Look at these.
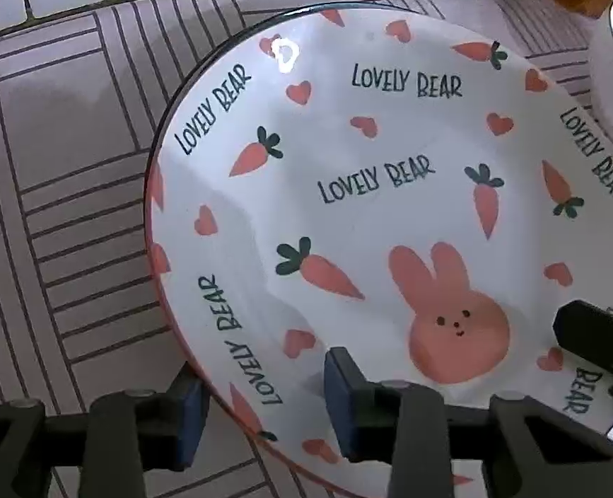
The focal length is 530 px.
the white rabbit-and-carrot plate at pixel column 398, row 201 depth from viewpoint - 0.199 m
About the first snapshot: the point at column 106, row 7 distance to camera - 0.228 m
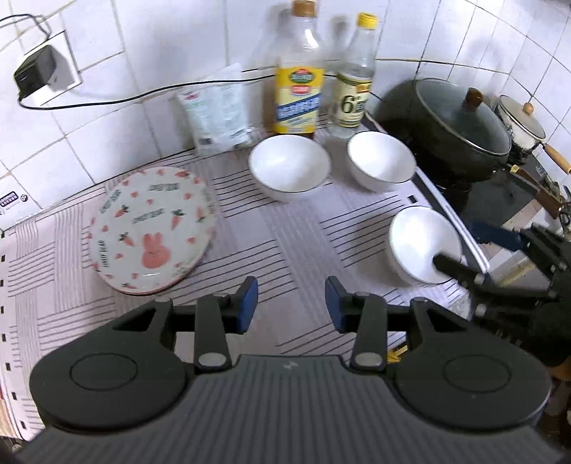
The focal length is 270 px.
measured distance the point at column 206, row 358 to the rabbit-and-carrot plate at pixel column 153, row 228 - 0.330 m
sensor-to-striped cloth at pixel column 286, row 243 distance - 0.372 m
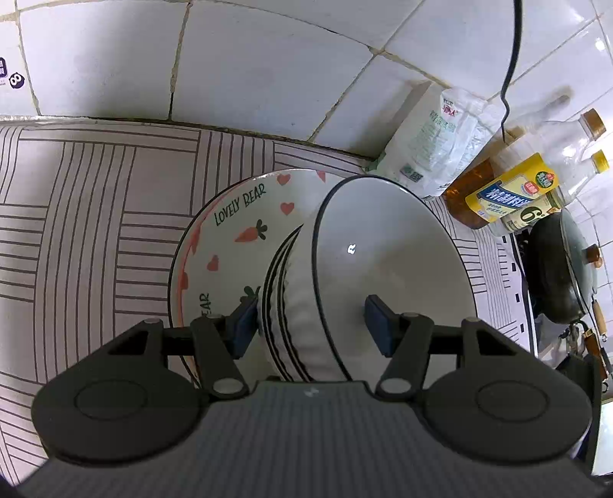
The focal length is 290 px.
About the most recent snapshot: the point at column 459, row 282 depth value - 0.158 m
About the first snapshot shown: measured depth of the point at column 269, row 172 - 0.187 m
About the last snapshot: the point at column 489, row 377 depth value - 0.056 m
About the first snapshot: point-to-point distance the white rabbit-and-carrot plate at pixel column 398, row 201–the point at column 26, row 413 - 0.151 m
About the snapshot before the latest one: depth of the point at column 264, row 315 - 0.318 m
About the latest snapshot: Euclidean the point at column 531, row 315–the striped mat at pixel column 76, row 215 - 0.676 m
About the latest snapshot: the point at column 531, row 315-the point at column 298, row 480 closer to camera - The point at column 298, row 480
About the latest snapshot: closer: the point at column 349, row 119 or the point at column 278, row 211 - The point at column 278, row 211
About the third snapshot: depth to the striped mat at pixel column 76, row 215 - 0.163 m
